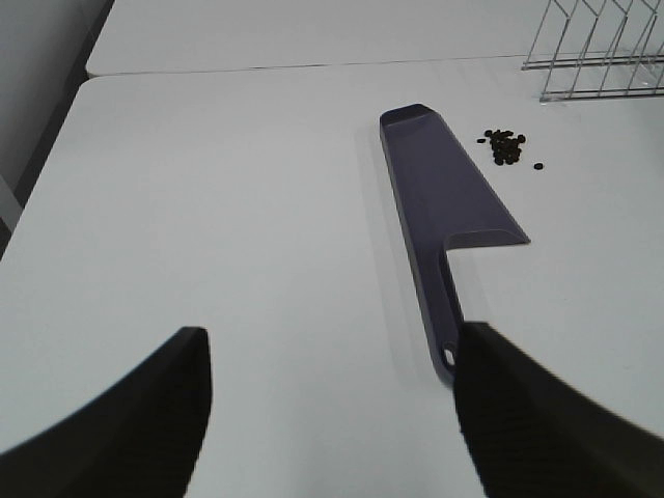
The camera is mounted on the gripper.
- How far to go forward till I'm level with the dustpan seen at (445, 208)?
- About 15.0 in.
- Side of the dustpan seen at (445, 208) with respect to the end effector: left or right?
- It's right for the dustpan seen at (445, 208).
